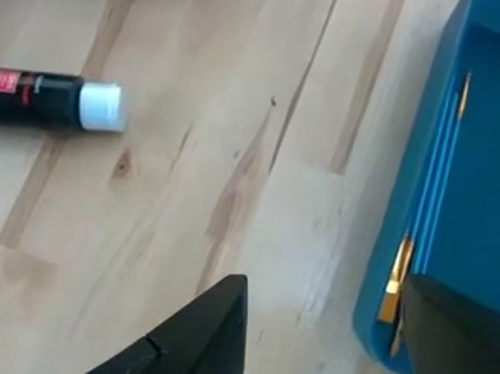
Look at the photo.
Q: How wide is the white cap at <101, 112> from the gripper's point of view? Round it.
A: 2 cm
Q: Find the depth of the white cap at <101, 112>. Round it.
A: 27 cm
